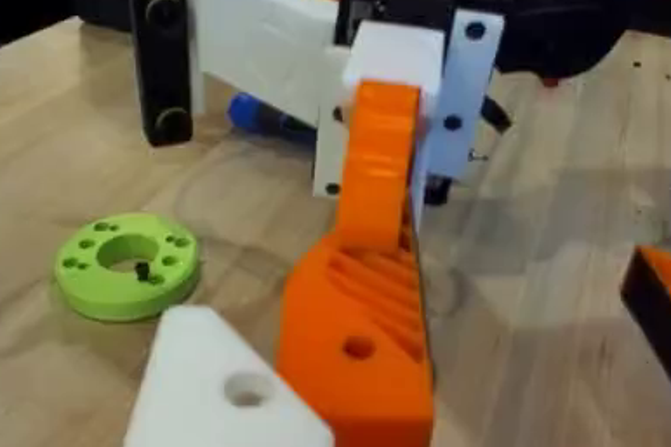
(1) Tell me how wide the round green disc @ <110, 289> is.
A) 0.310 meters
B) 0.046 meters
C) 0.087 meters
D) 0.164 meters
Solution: C)
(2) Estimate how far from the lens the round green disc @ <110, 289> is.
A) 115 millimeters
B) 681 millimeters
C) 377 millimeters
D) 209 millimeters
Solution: C)
